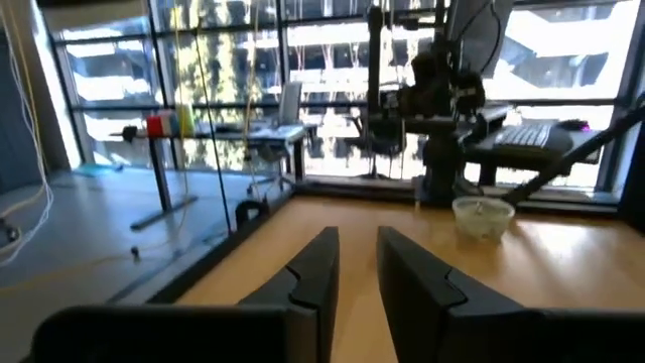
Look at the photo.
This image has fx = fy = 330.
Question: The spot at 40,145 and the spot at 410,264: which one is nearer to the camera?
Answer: the spot at 410,264

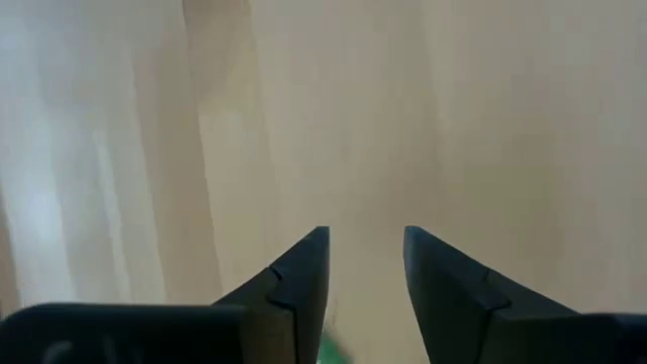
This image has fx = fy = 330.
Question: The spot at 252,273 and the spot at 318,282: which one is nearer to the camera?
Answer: the spot at 318,282

